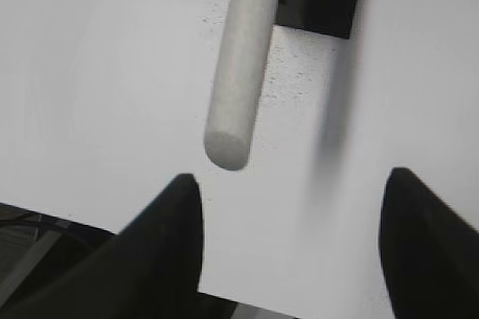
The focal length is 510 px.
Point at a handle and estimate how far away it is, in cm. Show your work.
Position in the image: (252, 6)
Opposite edges: (227, 15), (272, 24)
Apparent span = sqrt((272 - 227)**2 + (24 - 15)**2) = 46 px
True span ~ 1.8 cm
Distance = focal length * true span / apparent span = 510 * 1.8 / 46 = 20.0 cm
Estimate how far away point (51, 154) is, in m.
0.356
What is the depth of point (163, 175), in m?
0.347
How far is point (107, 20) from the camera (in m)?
0.354
